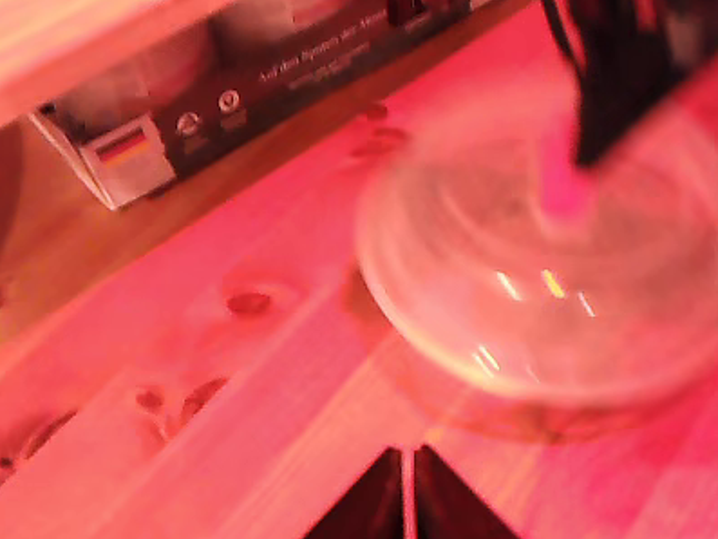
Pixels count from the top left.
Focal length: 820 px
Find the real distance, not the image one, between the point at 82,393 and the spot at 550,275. ~243 mm
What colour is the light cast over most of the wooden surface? The light cast over most of the wooden surface is pinkish red.
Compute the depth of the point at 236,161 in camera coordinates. ~494 mm
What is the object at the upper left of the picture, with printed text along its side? It is a dark box or carton with pale printing on its side.
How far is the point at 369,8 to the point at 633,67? ~224 mm
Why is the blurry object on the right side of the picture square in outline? The blurry object on the right is not square, as it has a rounded outline.
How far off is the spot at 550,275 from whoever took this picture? ~420 mm
